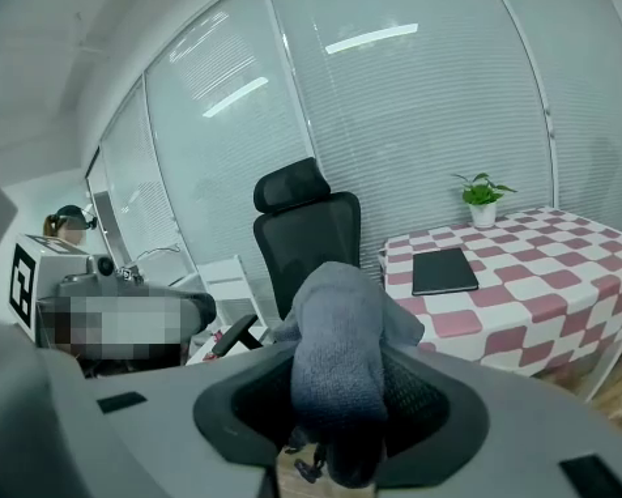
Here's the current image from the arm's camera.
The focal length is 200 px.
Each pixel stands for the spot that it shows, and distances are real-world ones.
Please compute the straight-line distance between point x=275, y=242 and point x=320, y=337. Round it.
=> Around 85 centimeters.
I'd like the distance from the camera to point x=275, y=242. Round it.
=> Around 91 centimeters.
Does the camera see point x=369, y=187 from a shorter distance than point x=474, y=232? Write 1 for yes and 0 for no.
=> 0
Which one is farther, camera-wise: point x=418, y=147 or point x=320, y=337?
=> Point x=418, y=147.
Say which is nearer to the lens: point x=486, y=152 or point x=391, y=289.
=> Point x=391, y=289.
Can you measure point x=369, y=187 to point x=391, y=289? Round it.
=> Around 52 centimeters.
